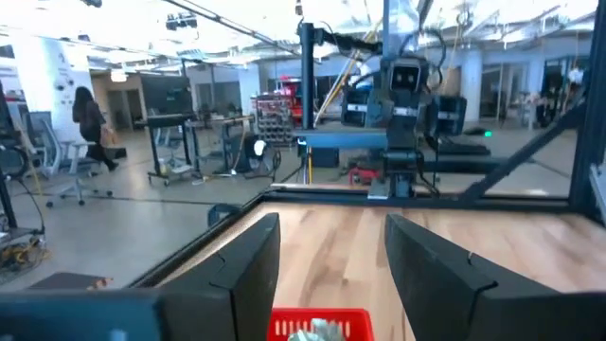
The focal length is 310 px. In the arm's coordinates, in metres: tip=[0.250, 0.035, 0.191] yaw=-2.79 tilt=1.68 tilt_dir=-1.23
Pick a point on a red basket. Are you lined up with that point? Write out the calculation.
Red basket: pixel (291, 318)
Going straight down, the gripper lands: below the picture
Gap right in the picture ≈ -0.031 m
Gap up in the picture ≈ 0.144 m
Picture right, in the arm's axes = (cos(yaw), sin(yaw)) = (cos(-2.79), sin(-2.79)) = (-0.939, -0.344)
Picture up, in the arm's axes = (-sin(yaw), cos(yaw)) = (0.344, -0.939)
Move = gap right × picture right + gap up × picture up = -0.031 × (-0.939, -0.344) + 0.144 × (0.344, -0.939) = (0.079, -0.125) m
Goal = tip + move = (0.250, 0.035) + (0.079, -0.125) = (0.329, -0.090) m
Length of the move = √(0.079² + (-0.125)²) = 0.148 m
Lined up (within 0.02 m)? 0.148 ≥ 0.02, so no
